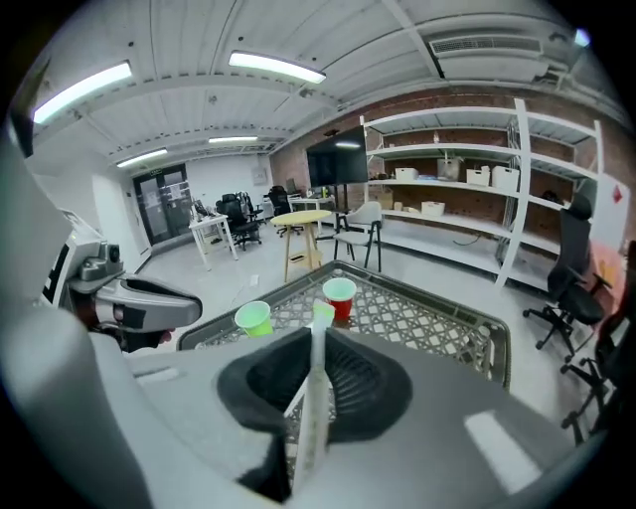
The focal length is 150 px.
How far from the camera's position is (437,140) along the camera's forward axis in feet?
4.203

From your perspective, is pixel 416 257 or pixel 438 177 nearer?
pixel 438 177

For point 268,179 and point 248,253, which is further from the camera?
point 268,179

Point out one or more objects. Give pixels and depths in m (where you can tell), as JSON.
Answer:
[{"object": "pale straw", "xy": [313, 397]}, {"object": "red cup", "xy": [341, 294], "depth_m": 0.334}, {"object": "green cup", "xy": [253, 318], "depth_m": 0.312}]

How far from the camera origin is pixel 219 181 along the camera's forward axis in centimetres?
433.3

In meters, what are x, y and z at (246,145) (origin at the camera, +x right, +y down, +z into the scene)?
(-2.225, -3.351, 3.782)

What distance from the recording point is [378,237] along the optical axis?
1.462 meters

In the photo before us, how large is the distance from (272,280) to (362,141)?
2.025 metres

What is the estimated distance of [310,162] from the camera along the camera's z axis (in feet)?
7.925

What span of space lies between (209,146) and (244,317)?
203.74 inches

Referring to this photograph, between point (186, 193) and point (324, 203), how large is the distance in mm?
4680

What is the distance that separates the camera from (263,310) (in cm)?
30.9

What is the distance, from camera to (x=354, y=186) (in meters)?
2.984

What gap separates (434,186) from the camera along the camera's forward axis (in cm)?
182.9

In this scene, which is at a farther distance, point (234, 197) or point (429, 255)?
point (234, 197)

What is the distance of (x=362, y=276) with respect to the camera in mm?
533

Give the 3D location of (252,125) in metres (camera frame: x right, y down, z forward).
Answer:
(-1.723, -3.348, 3.018)

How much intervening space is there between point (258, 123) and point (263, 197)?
2.626 m
